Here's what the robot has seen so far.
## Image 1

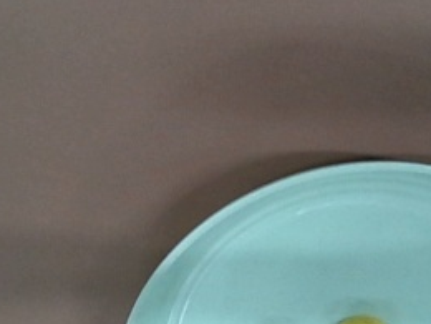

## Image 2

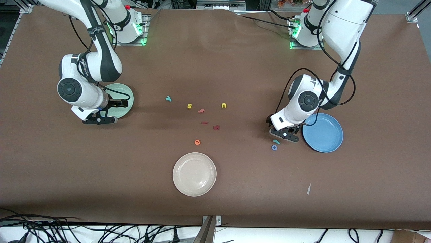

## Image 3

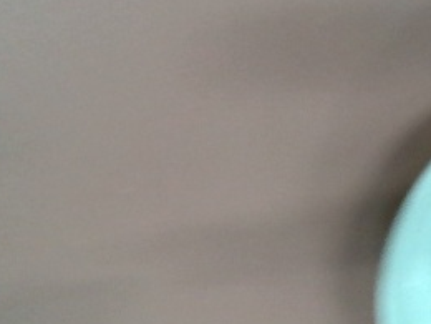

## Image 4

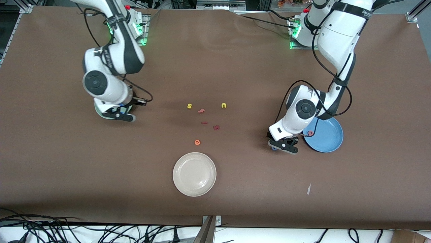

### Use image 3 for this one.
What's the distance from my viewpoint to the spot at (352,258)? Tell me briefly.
28.9 centimetres or so.

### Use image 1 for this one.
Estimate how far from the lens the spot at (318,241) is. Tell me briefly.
Close to 25.8 centimetres.

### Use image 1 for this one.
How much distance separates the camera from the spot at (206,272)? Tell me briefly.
About 26.2 centimetres from the camera.

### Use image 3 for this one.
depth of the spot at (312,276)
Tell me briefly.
29.3 centimetres from the camera.

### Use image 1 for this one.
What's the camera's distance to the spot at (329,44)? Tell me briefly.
23.4 centimetres.

